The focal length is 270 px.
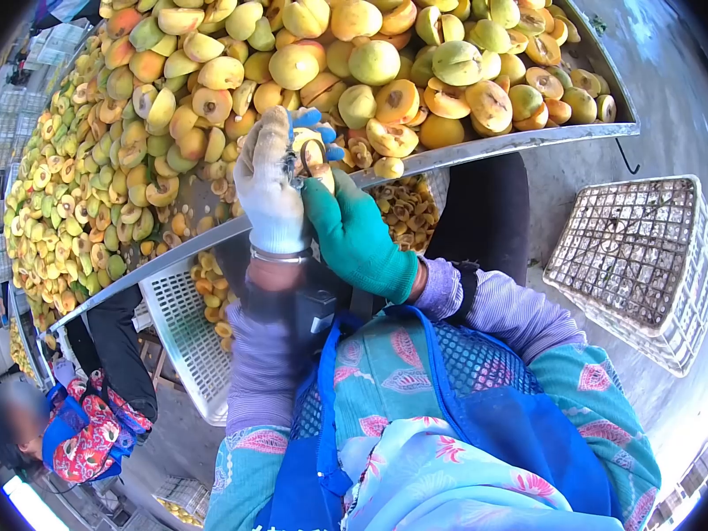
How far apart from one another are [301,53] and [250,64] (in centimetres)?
9.1

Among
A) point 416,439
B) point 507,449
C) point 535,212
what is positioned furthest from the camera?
point 535,212

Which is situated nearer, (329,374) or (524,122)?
(329,374)

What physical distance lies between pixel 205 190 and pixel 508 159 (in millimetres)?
495

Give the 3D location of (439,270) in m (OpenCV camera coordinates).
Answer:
(0.080, 0.004, 0.247)

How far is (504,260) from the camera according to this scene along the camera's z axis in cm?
35.3

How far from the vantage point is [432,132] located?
1.002 ft

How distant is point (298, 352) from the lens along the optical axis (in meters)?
0.259

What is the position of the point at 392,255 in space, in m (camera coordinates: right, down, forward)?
(0.034, -0.009, 0.237)

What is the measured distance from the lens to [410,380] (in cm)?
20.8

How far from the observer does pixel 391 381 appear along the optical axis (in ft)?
0.700

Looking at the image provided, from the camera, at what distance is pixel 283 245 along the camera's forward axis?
0.221m

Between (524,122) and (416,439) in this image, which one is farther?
(524,122)

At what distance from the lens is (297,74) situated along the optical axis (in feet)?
0.855

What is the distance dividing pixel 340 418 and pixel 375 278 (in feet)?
0.404

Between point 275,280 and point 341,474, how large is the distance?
17.2cm

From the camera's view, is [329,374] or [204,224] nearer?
[329,374]

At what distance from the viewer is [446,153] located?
0.938 ft

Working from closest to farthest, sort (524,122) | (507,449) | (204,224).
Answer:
(507,449), (524,122), (204,224)

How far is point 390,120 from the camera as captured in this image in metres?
0.283

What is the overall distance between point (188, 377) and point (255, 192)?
71.8cm

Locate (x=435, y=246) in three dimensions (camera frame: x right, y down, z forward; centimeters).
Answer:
(12.8, -3.0, 41.3)

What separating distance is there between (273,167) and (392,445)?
19.4 cm
